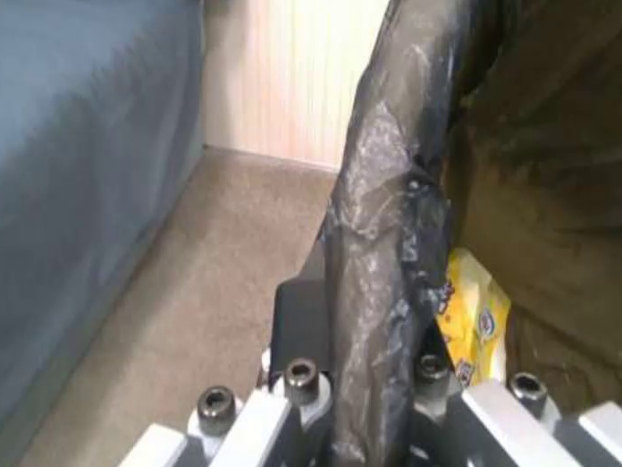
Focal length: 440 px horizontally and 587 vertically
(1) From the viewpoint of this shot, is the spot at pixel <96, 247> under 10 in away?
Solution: no
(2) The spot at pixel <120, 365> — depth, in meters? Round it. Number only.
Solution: 0.62
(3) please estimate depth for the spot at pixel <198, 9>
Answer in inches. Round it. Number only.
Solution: 30
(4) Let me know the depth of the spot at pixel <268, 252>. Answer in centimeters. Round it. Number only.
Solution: 78
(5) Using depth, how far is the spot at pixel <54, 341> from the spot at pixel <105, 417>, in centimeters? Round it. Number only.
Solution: 13
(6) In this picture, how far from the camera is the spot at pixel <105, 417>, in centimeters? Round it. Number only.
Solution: 57
